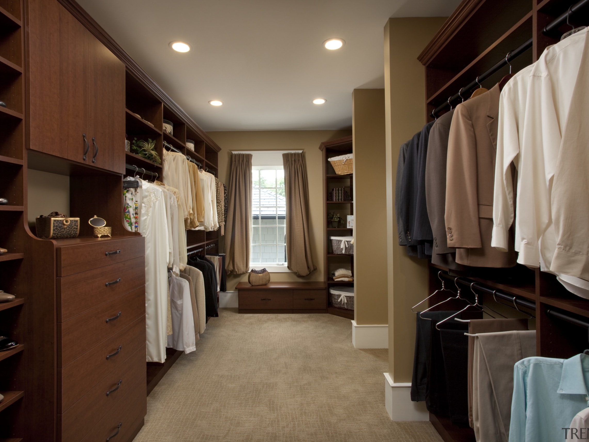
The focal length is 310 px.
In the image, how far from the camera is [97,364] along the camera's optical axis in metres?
1.41

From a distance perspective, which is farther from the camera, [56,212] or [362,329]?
[362,329]

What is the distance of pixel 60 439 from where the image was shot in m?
1.16

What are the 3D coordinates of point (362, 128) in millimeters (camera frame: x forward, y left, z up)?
(3344, -732, 995)

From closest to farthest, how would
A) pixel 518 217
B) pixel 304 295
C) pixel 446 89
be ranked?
pixel 518 217, pixel 446 89, pixel 304 295

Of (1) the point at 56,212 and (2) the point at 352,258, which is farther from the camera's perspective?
(2) the point at 352,258

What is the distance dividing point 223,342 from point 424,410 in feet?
6.66

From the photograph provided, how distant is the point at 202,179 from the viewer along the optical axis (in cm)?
357

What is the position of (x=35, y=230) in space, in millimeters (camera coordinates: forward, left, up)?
(1625, 1405, -54)

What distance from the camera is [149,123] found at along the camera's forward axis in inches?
99.7

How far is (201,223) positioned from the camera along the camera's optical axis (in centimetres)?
350

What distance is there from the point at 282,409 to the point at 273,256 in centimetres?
298

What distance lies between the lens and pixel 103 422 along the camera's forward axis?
1449mm

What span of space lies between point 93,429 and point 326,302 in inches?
129

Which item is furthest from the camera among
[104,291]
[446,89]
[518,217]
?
[446,89]

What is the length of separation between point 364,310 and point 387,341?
1.37ft

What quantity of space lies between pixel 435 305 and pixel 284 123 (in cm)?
343

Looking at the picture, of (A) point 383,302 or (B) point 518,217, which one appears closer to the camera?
(B) point 518,217

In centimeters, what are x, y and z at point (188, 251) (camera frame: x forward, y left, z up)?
(348, 122, -35)

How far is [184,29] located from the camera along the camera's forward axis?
214 cm

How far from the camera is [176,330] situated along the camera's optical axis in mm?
2576

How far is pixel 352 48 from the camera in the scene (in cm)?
248

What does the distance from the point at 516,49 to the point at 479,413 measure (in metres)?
1.49
